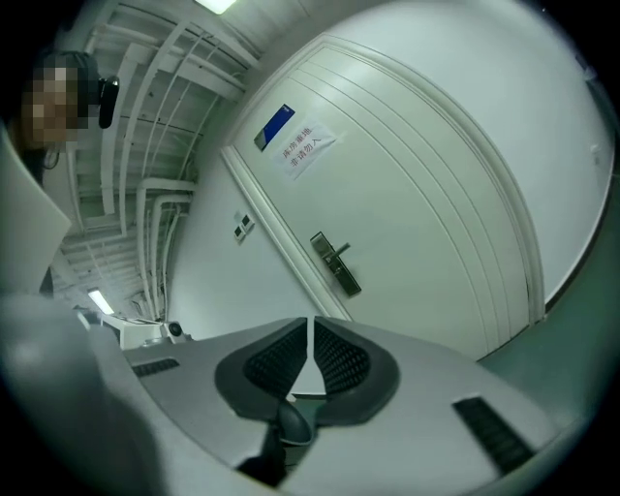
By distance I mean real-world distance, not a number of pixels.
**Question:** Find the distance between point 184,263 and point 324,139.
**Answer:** Roughly 1954 mm in a straight line.

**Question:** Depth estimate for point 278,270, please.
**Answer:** 812 mm, roughly.

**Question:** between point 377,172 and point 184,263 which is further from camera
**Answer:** The more distant is point 184,263.

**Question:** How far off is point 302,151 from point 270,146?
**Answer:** Looks like 212 mm.

